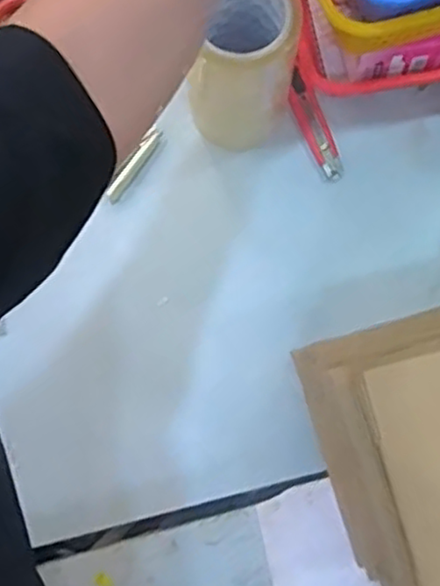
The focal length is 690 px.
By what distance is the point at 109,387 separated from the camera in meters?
0.70

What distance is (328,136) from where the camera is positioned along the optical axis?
2.364ft

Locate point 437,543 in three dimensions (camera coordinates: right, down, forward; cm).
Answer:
(15.3, 17.3, 49.8)

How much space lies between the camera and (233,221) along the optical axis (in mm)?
721

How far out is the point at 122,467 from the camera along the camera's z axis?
26.88 inches

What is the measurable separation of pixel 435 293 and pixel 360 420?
21.6 cm

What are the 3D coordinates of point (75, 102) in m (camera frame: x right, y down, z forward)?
(-0.072, -0.096, 0.337)

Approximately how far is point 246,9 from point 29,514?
509mm

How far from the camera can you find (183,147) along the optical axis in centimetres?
72.1

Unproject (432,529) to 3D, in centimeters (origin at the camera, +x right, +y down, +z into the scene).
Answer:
(15.1, 16.5, 50.1)

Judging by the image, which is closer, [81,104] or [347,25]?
[81,104]

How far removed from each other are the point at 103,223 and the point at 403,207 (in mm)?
315

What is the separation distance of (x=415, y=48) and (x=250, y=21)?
0.17 metres

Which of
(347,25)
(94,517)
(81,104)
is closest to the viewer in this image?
(81,104)

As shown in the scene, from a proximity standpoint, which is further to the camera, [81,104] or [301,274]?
[301,274]

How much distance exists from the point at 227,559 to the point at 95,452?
15.8cm

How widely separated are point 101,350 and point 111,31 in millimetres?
392

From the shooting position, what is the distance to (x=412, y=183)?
715mm

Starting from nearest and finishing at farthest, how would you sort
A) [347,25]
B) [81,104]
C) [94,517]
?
[81,104] < [347,25] < [94,517]

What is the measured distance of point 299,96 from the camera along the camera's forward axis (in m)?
0.72

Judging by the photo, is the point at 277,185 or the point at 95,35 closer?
the point at 95,35

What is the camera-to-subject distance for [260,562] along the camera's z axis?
2.175 ft

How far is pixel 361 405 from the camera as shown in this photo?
52.8cm
